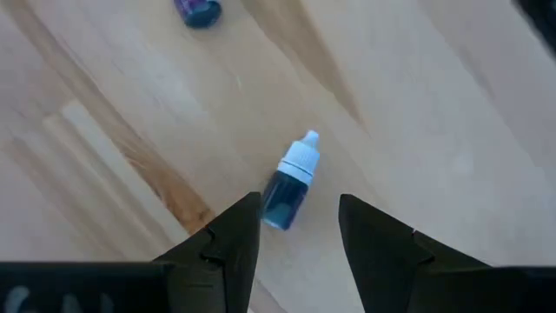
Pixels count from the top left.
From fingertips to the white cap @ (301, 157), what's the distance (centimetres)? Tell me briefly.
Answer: Close to 4.4 cm.
